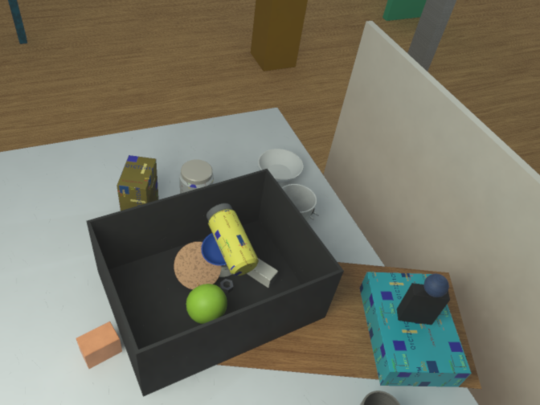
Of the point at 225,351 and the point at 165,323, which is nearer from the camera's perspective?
the point at 225,351

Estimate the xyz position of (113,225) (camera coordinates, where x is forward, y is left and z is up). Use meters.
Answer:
(0.964, 0.313, -0.046)

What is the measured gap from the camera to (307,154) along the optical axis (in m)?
1.403

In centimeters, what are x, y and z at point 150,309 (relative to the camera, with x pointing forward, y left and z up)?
(100.0, 24.7, -22.1)

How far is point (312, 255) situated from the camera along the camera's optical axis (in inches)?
39.55

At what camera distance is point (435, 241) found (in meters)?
1.374

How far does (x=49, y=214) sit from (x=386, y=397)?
2.751 feet

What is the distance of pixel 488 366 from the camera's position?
4.227 feet

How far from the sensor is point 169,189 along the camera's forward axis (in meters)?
1.245

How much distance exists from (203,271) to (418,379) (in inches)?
18.51

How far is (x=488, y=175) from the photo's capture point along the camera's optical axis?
3.792 feet

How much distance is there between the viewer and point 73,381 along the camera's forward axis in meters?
0.884

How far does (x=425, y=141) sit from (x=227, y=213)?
627 millimetres

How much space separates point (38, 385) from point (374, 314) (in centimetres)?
65.4

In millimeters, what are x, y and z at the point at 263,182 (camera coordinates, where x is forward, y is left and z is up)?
(1109, 14, 46)

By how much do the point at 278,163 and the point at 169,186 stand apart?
1.006 ft

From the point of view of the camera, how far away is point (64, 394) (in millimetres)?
865

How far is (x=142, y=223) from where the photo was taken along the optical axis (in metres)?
1.004

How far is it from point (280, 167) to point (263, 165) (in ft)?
0.163
